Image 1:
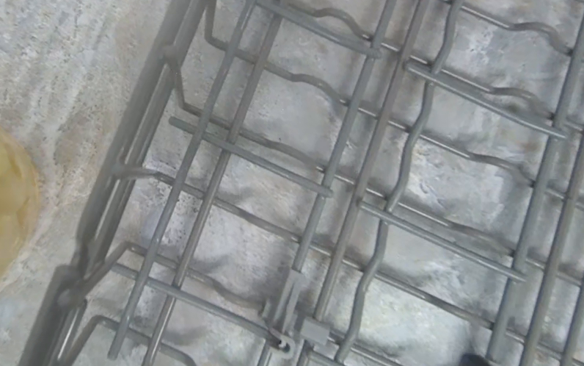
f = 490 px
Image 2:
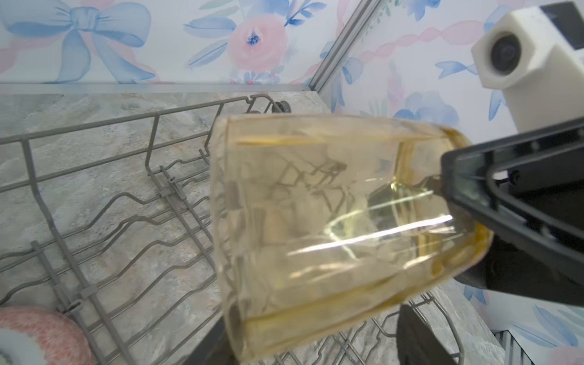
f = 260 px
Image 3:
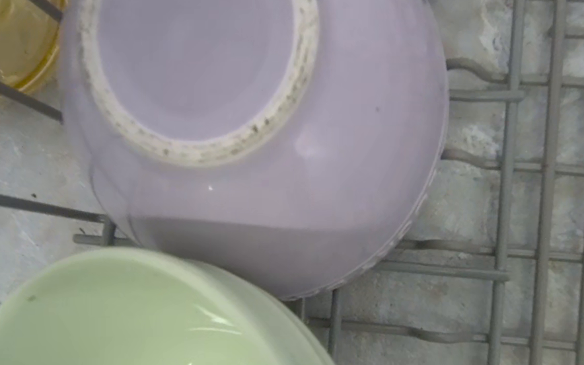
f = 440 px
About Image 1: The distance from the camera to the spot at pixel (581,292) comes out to 23.9 cm.
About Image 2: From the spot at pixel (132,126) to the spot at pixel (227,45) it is 21.6 cm.
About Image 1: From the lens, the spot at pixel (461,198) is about 22.9 cm away.
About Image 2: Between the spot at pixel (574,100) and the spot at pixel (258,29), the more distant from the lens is the spot at pixel (258,29).
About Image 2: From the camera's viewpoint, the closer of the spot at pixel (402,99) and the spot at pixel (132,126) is the spot at pixel (132,126).
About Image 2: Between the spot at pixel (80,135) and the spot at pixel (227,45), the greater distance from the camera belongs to the spot at pixel (227,45).
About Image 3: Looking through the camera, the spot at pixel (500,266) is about 14.7 cm away.
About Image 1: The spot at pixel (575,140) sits 24.0 cm from the camera.
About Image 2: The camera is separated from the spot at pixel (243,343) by 7.0 cm.
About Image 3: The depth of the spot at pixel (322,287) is 12.2 cm.
